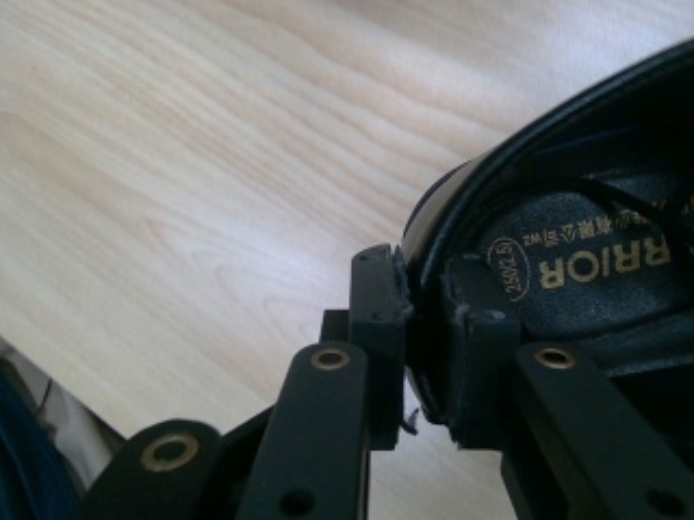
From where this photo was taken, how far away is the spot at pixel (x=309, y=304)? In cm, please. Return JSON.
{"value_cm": 22}
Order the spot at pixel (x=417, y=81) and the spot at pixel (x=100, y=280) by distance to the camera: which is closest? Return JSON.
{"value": "spot at pixel (x=417, y=81)"}
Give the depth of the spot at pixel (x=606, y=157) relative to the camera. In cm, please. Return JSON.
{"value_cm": 15}
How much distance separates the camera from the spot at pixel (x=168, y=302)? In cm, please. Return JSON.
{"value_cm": 25}
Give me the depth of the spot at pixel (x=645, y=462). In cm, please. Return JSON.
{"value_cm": 5}
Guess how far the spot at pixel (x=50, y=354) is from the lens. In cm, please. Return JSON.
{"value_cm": 30}
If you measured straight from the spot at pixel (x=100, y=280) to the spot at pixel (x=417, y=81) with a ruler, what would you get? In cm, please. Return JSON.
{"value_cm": 20}
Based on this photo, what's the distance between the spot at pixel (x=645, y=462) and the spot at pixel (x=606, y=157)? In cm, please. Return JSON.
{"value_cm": 13}
